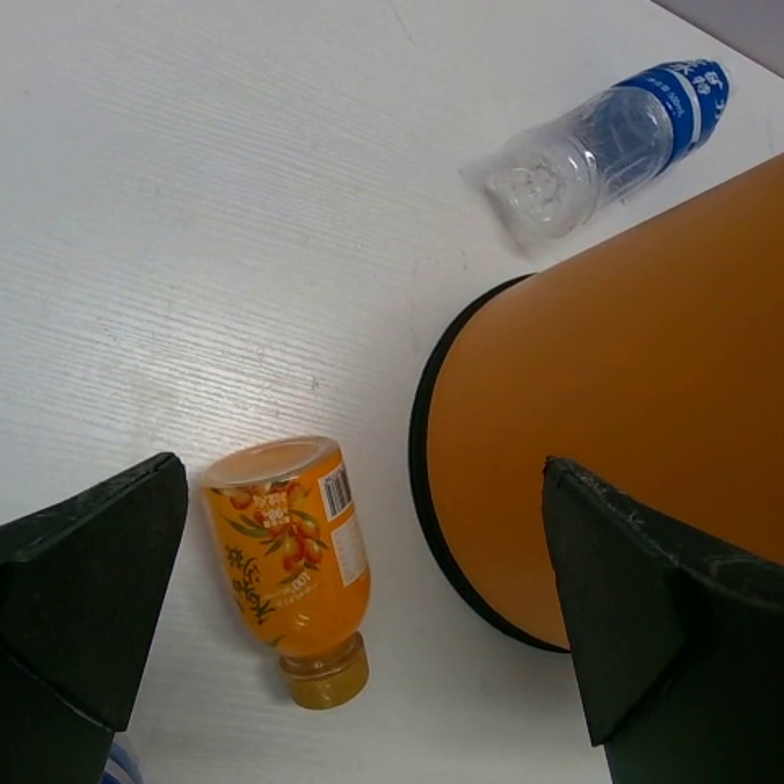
> Suppose the blue tag located at (693, 89) gets flicked horizontally so it crosses the whole picture before leaving. Does it go right or left?
Left.
> To tow the blue tag located at (693, 89) further from the centre of the photo, which side of it should the rope be tied to, right or left?
Right.
> Suppose scene points in front of the lens get negative z values. Which object's z is the minimum of the two, the bottle located at (278, 497) or the blue tag located at (693, 89)?
The blue tag.
> If a printer prints this photo starting from its bottom edge, which of the bottle located at (278, 497) or the blue tag located at (693, 89) gets printed first?
The bottle.
> Treated as a south-up map, would the bottle located at (278, 497) lie to the north of the blue tag located at (693, 89)?
Yes.
